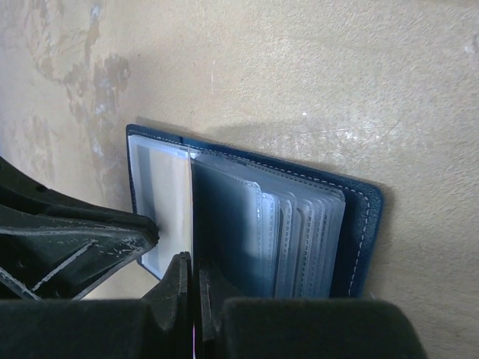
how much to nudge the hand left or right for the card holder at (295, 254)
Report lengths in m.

right 0.035

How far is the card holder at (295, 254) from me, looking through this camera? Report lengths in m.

0.114

